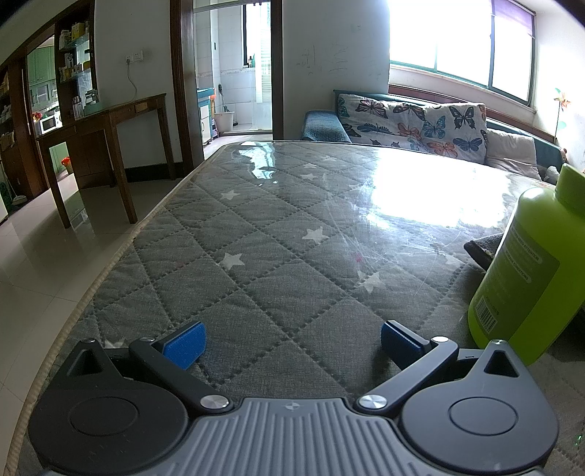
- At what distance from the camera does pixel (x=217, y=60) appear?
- 3.43 metres
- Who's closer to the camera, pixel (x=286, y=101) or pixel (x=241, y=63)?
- pixel (x=286, y=101)
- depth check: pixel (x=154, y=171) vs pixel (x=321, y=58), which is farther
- pixel (x=154, y=171)
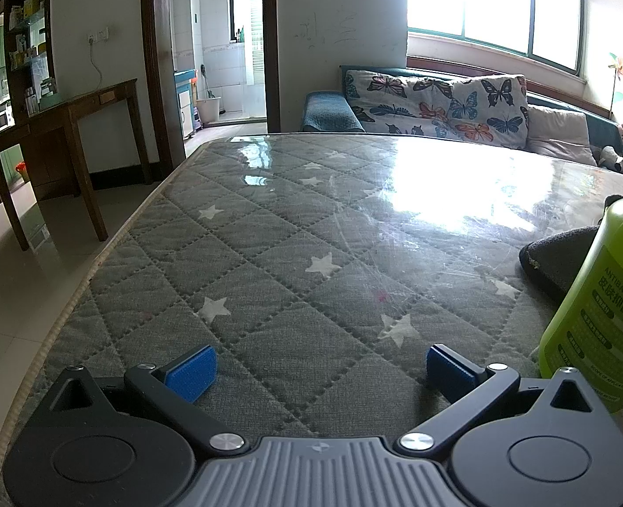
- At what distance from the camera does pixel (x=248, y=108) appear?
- 3.56 metres
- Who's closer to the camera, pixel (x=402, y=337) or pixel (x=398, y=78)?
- pixel (x=402, y=337)
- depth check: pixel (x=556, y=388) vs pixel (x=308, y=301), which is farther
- pixel (x=308, y=301)
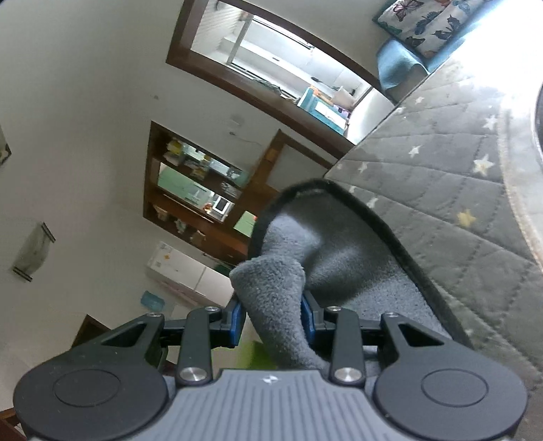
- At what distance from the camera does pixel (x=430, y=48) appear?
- 1.04 metres
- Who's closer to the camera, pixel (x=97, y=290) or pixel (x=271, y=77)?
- pixel (x=97, y=290)
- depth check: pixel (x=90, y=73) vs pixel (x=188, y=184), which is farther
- pixel (x=188, y=184)
